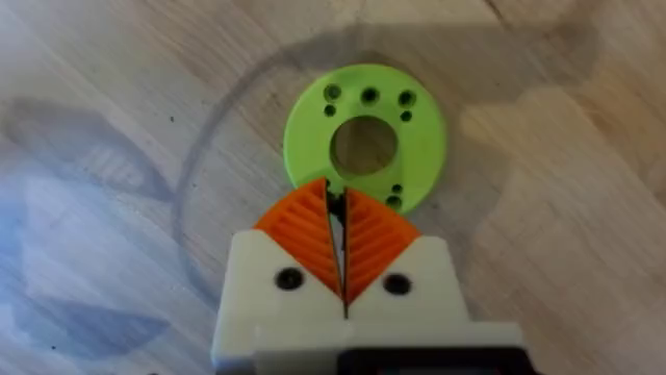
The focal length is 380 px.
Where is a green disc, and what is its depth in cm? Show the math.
Pixel: (366, 90)
Edges: (290, 113), (445, 152)
Span in the image = sqrt((445 - 290)**2 + (152 - 113)**2) = 160 px
Actual span ~ 8.5 cm
Distance from the camera = focal length * actual span / span in the image = 380 * 8.5 / 160 = 20.2 cm
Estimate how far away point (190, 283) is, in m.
0.259
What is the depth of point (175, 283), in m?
0.259
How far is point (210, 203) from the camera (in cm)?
24.0
